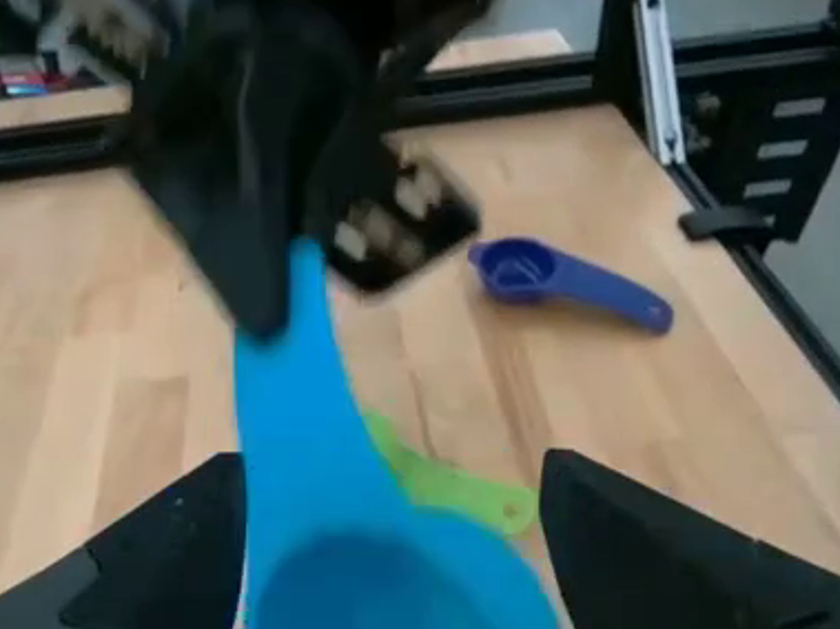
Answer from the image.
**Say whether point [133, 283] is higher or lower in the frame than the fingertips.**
Point [133, 283] is higher in the frame.

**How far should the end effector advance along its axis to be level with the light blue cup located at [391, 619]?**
About 2.8 centimeters along the axis.

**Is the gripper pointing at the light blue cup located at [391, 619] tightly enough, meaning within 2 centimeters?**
no

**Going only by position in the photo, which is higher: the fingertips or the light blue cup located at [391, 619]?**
In the photo, the fingertips appear higher than the light blue cup located at [391, 619].

